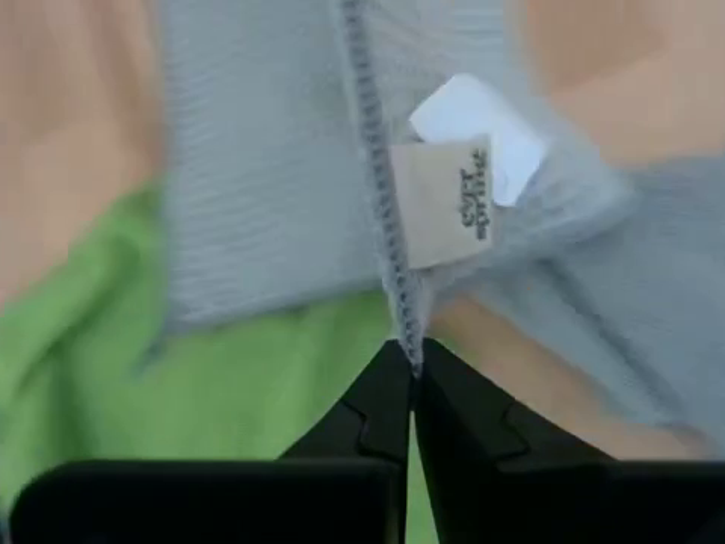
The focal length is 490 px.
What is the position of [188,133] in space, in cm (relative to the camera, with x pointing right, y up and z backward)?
(-8.9, 7.0, -24.8)

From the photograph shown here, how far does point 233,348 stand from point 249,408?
0.030 m

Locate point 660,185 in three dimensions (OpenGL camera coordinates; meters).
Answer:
(0.110, 0.032, -0.179)

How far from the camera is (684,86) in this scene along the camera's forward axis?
0.192 meters

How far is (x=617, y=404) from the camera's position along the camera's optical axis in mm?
198

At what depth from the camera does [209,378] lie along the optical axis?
0.775 ft

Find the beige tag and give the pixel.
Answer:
(444, 200)

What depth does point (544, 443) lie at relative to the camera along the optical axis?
2.41 inches

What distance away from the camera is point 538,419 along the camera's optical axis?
0.068 meters

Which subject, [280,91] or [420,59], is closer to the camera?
[420,59]

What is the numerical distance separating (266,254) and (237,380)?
2.43 inches

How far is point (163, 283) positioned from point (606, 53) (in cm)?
22.4

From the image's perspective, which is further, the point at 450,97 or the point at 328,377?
the point at 328,377

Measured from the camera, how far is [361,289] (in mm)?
222

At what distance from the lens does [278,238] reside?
229mm

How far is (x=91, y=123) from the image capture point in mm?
270

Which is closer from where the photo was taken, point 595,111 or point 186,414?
point 595,111

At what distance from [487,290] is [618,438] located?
82 millimetres
